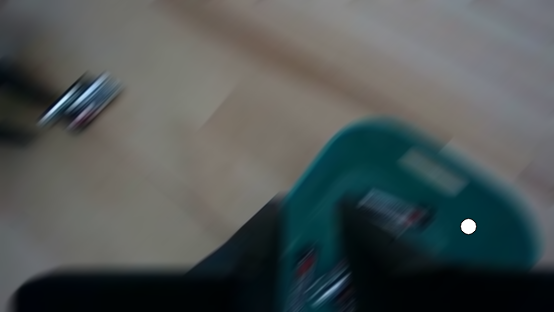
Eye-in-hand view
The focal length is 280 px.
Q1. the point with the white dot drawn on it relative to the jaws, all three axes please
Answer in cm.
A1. right by 9.3 cm, then down by 3.4 cm, then forward by 3.5 cm

